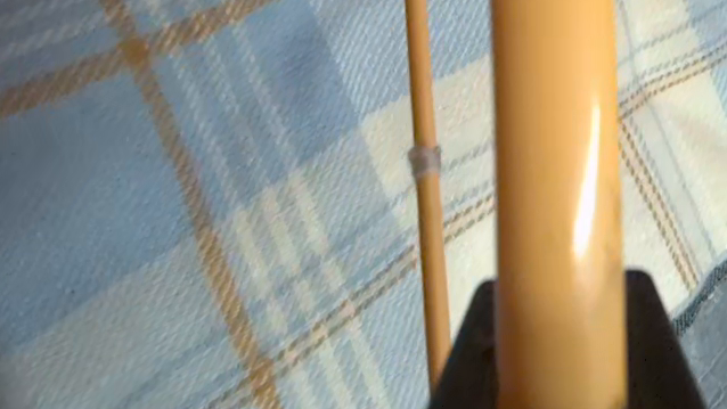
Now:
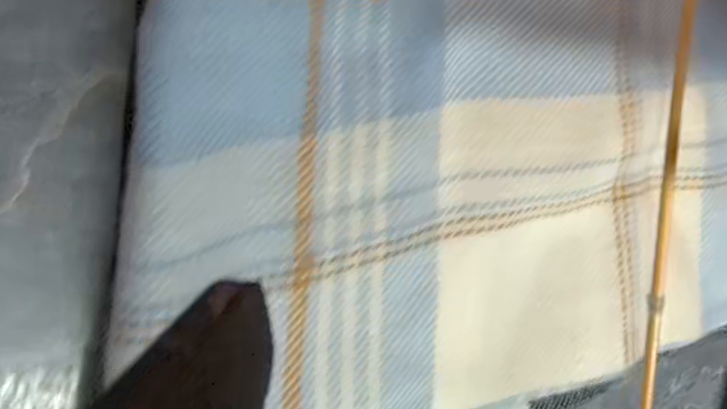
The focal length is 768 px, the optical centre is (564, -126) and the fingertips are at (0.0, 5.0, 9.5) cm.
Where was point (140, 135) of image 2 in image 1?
out of view
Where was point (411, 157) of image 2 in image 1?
[344, 194]
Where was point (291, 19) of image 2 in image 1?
[120, 118]
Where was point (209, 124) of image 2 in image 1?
[62, 274]
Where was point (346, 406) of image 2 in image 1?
out of view
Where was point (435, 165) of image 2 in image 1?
[378, 189]
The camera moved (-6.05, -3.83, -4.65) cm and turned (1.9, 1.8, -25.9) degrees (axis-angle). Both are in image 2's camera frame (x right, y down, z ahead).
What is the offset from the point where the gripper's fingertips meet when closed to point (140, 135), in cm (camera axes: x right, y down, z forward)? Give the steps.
Match in image 1: out of view, so can't triangulate
Estimated depth ~ 23.7 cm
Right of the camera ~ -13.1 cm
Down from the camera ~ 7.5 cm
Offset = (right, down, depth) - fingertips = (-13.1, 7.5, 23.7) - (0.0, 5.0, 9.5) = (-13.1, 2.5, 14.2) cm
Between the fingers? no
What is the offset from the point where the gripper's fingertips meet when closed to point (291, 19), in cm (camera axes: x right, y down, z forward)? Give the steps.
Match in image 1: (120, 118)
Lens distortion: small
Without the rotation = (120, 118) rotated by (-1.9, -1.8, 25.9) degrees = (15, -80)
Parallax in x = 15 - 291 = -276 px
Pixels from centre = 15 - 564 = -549 px
Depth = (focal length * move right - pixels from centre * move ahead) / parallax = (768 * (-6.05) - (-549) * (-4.65)) / (-276) = (-4646.4 - 2552.85) / (-276) = -7199.25 / (-276) = 26.1 cm
Right of the camera ~ -9.3 cm
Down from the camera ~ 4.6 cm
Offset = (right, down, depth) - fingertips = (-9.3, 4.6, 26.1) - (0.0, 5.0, 9.5) = (-9.3, -0.4, 16.6) cm
Between the fingers? no
